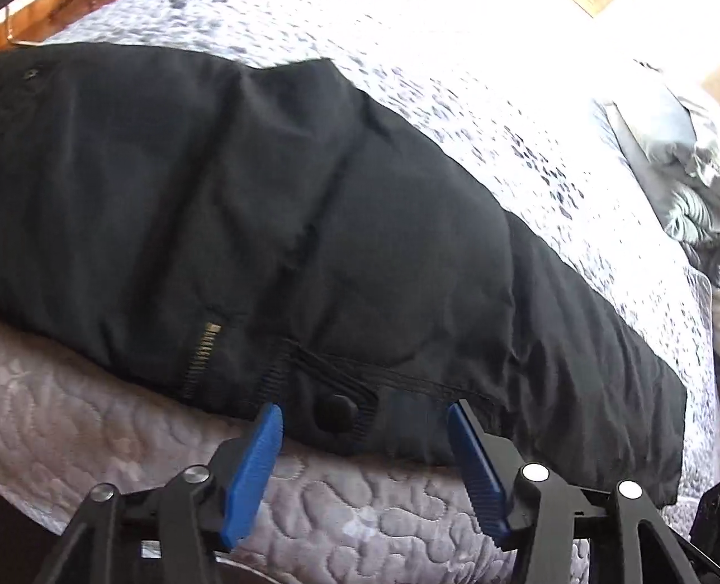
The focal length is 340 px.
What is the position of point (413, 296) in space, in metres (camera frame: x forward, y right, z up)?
(0.207, 0.033, -0.002)

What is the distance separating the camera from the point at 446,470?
0.726 feet

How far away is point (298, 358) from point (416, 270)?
0.09 metres

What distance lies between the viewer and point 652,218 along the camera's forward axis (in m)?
0.71

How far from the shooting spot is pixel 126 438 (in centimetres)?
15.2

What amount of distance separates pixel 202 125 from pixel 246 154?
0.04 m

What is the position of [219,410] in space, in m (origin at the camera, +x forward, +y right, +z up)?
(0.170, -0.078, -0.064)

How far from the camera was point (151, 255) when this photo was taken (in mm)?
164

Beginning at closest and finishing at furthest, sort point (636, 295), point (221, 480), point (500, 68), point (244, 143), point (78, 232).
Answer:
1. point (221, 480)
2. point (78, 232)
3. point (244, 143)
4. point (636, 295)
5. point (500, 68)

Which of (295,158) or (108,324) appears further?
(295,158)

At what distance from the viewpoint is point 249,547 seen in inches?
5.94

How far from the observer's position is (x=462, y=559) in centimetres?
19.5

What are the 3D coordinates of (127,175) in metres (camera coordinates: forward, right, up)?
(0.159, -0.136, 0.071)

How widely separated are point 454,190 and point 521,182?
0.827ft

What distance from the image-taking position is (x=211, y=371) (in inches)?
6.47

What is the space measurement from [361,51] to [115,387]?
0.49 metres

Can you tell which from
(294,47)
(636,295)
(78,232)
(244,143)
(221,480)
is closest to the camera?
(221,480)

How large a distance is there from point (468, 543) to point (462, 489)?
4.9 cm

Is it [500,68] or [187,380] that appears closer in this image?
[187,380]

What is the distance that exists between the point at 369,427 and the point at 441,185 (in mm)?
171

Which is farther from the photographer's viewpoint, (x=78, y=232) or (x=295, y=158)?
(x=295, y=158)

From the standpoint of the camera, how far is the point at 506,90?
0.60m

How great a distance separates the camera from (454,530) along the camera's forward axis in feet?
0.68
